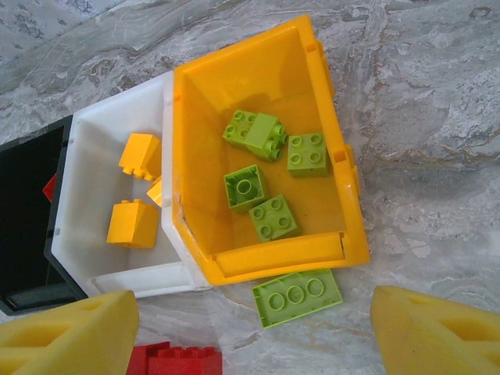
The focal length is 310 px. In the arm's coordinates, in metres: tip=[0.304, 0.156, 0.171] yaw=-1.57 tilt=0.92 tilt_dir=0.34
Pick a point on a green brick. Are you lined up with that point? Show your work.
Green brick: pixel (297, 295)
Spot straight below the gripper: (341, 311)
Error right in the picture ≈ -0.030 m
Error up in the picture ≈ 0.012 m
Picture right, in the arm's axes = (cos(yaw), sin(yaw)) = (cos(-1.57), sin(-1.57)) = (0.001, -1.000)
Picture up, in the arm's axes = (-sin(yaw), cos(yaw)) = (1.000, 0.001)
Move = error right * picture right + error up * picture up = -0.030 * (0.001, -1.000) + 0.012 * (1.000, 0.001) = (0.012, 0.030) m
Goal = tip + move = (0.304, 0.156) + (0.012, 0.030) = (0.316, 0.186) m
Length of the move = sqrt(0.012^2 + 0.030^2) = 0.032 m
Lined up (within 0.02 m)? 0.032 >= 0.02, so no
